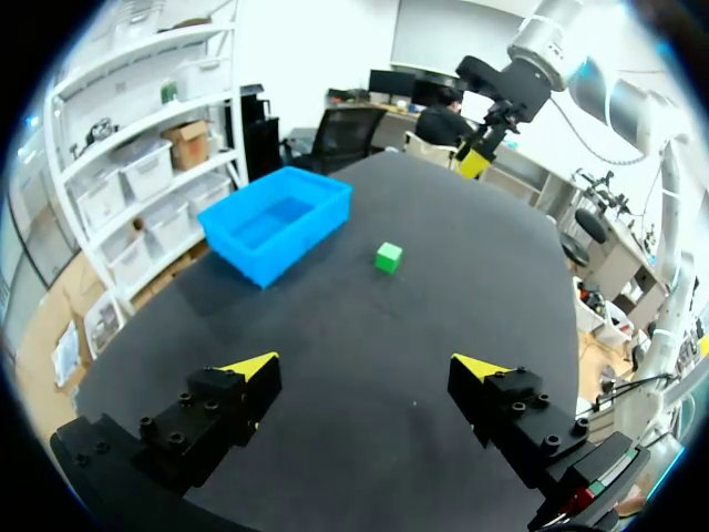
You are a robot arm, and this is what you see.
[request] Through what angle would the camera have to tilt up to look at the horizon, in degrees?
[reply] 45 deg.
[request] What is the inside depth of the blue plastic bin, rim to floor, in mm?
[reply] 68 mm.
